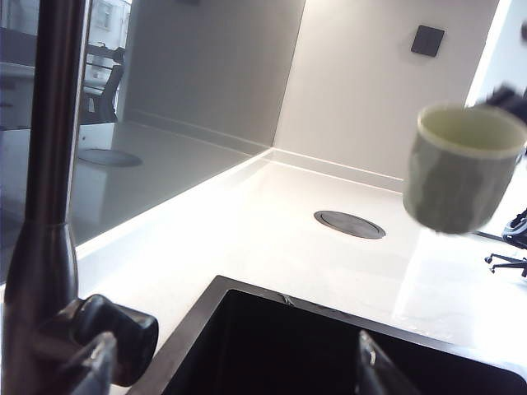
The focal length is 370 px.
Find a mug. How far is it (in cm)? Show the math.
Location: (465, 135)
Edges: (450, 233), (477, 106)
Size in the image = sqrt((477 - 450)^2 + (233 - 106)^2) = 130 px
Real size: about 12.3 cm
Depth = focal length * real size / size in the image = 370 * 12.3 / 130 = 35.0 cm
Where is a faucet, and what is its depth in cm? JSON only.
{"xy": [79, 362], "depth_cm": 8.2}
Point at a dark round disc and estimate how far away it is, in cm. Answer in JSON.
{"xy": [114, 158], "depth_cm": 43.1}
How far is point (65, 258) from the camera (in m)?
0.228
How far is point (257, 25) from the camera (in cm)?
83.9
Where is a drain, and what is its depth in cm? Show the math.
Location: (348, 224)
Edges: (315, 213), (383, 235)
Size in the image = sqrt((383 - 315)^2 + (235 - 213)^2) = 71 px
Real size: about 16.2 cm
Depth = focal length * real size / size in the image = 370 * 16.2 / 71 = 84.4 cm
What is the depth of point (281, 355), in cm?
46.7
